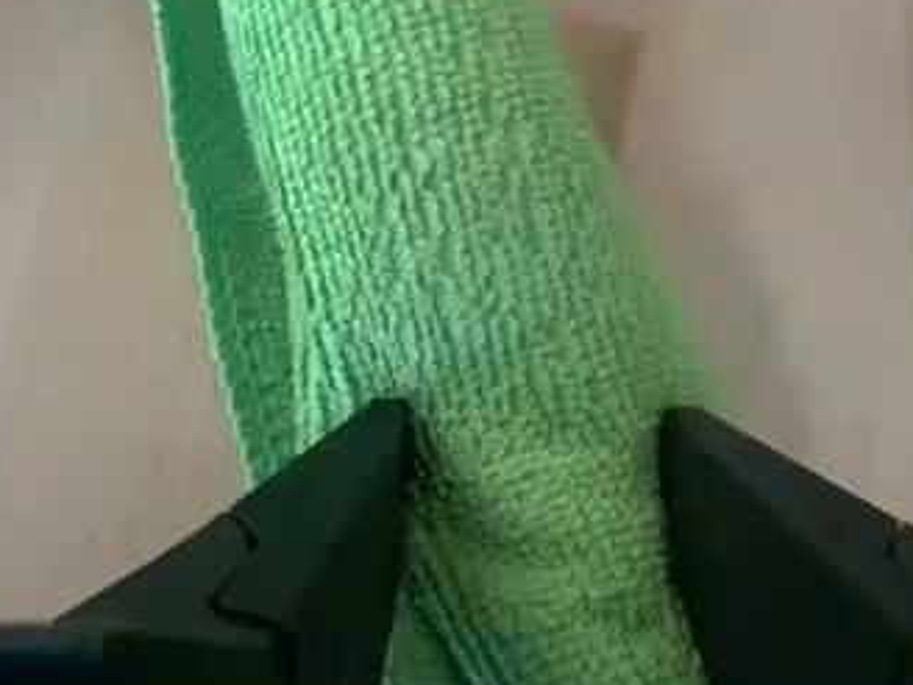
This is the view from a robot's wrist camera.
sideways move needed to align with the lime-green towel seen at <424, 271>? 15 mm left.
